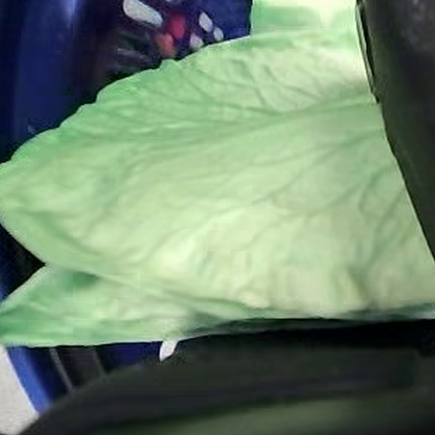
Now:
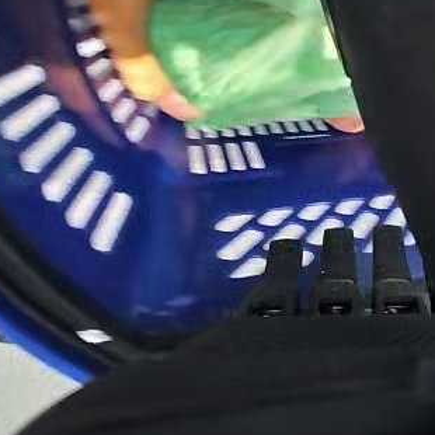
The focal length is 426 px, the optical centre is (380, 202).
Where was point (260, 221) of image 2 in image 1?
hidden
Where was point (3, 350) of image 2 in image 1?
out of view
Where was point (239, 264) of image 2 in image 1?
hidden
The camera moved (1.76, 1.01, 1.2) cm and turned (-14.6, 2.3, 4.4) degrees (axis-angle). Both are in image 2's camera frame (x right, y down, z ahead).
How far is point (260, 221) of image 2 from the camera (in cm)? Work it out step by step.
Match in image 1: hidden, so can't triangulate
Depth by eye ≈ 27.2 cm
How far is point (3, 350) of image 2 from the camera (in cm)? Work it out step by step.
Match in image 1: out of view, so can't triangulate
Depth by eye ≈ 41.0 cm
